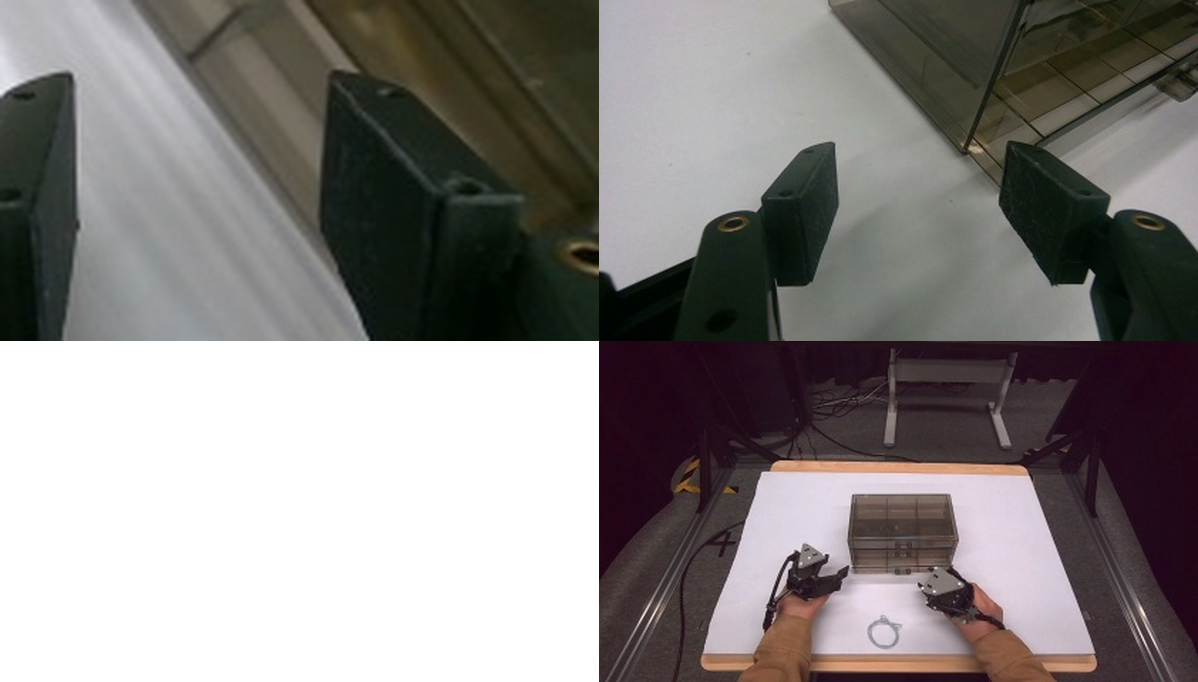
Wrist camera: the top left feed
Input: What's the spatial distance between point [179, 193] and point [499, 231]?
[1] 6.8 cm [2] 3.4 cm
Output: 1
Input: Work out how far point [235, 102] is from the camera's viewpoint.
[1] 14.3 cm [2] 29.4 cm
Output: 1
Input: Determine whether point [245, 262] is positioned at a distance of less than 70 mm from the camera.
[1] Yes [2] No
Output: 2
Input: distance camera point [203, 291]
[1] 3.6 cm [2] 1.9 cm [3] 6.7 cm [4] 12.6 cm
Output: 4
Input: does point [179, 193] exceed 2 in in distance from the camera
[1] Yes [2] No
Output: 1
